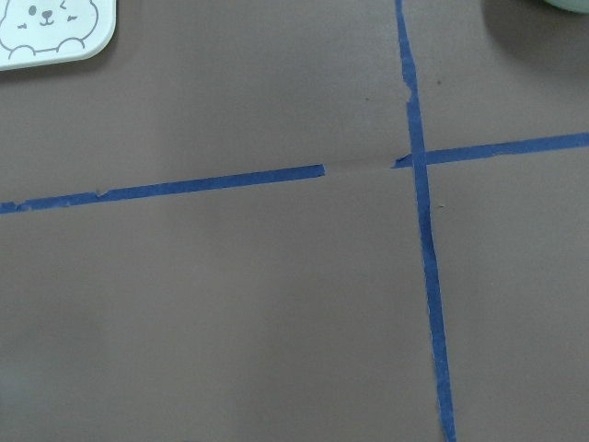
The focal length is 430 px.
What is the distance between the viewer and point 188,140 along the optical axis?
0.355m

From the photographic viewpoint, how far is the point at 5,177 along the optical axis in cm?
37.9

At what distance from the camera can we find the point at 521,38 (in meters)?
0.320

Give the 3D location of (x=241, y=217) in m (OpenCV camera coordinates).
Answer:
(-0.043, -0.001, 0.342)

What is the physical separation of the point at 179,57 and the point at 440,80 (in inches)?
8.48

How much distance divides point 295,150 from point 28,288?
0.847 feet

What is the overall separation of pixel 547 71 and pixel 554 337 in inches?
7.62

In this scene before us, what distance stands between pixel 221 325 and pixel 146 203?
0.119 meters

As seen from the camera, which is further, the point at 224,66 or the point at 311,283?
the point at 224,66

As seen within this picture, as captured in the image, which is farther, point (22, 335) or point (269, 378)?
point (22, 335)

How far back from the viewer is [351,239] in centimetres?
32.6

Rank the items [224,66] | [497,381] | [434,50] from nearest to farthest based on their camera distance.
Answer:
[497,381] < [434,50] < [224,66]

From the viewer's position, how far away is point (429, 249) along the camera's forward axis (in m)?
0.316

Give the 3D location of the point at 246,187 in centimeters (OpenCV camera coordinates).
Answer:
(-4.0, -2.6, 34.3)

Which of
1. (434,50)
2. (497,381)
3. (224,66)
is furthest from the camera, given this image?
(224,66)

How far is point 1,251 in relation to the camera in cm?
37.3

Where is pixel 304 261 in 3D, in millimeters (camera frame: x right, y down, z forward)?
(7, 33, 330)

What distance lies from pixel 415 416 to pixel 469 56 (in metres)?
0.271

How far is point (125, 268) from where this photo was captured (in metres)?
0.353

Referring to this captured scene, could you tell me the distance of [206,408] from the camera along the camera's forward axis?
1.089ft

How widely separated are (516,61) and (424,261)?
16.5cm

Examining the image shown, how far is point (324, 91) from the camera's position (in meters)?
0.340

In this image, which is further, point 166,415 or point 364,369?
point 166,415
